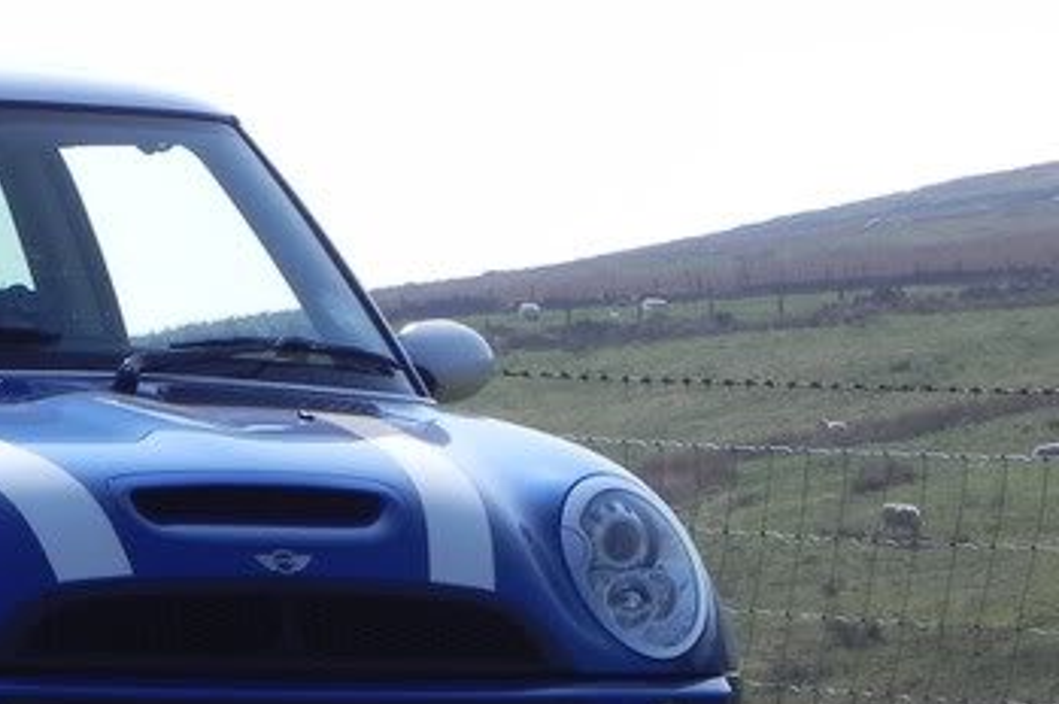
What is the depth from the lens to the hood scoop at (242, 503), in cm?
1394.2
